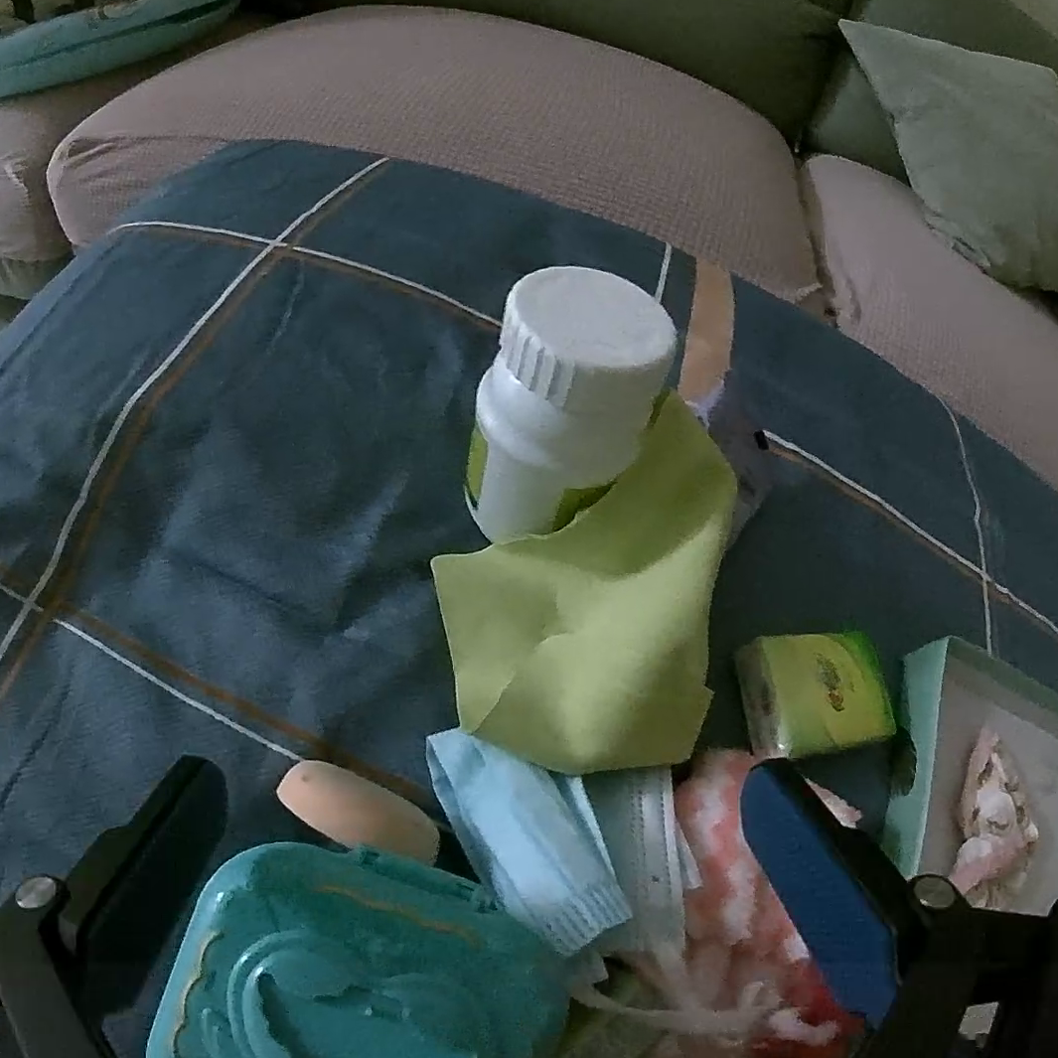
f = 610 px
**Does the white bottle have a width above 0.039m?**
Yes.

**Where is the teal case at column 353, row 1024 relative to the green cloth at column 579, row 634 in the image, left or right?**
Left.

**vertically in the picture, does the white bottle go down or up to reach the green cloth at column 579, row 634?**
Down.

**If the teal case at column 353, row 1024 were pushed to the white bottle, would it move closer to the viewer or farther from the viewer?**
Farther.

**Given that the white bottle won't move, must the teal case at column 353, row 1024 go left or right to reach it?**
Right.

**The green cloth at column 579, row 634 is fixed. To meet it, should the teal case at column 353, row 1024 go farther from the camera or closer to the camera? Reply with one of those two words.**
Farther.

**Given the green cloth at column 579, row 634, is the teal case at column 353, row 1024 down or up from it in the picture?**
Down.

